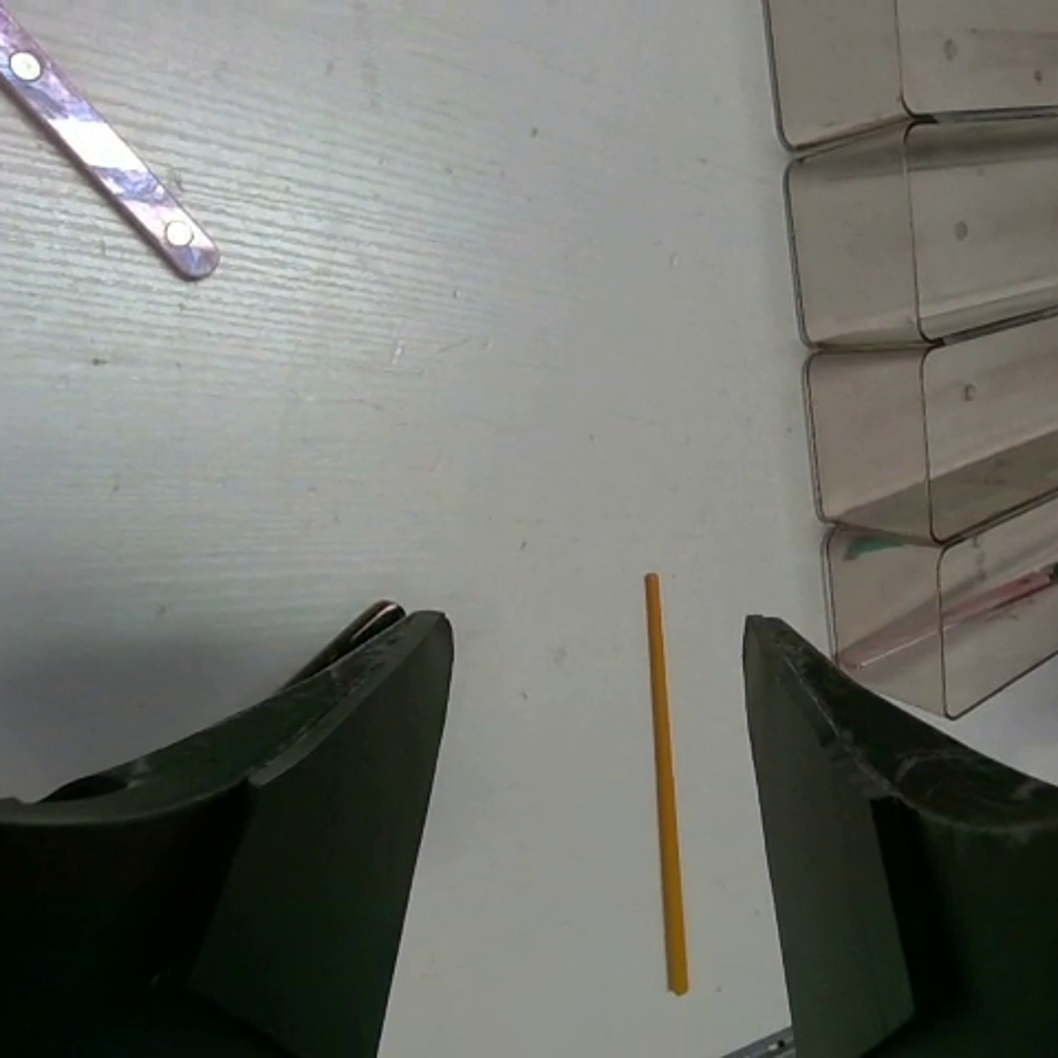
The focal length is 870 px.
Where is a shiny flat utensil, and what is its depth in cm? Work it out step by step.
Pixel: (104, 150)
Opposite edges: (59, 151), (100, 115)
Apparent span = sqrt((100 - 59)^2 + (151 - 115)^2) = 55 px
Actual span: about 1.4 cm
Depth = focal length * actual span / apparent span = 870 * 1.4 / 55 = 22.1 cm
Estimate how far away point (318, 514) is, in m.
0.263
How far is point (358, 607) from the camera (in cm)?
27.4
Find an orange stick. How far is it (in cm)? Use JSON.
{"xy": [662, 805], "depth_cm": 35.6}
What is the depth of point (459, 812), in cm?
30.5
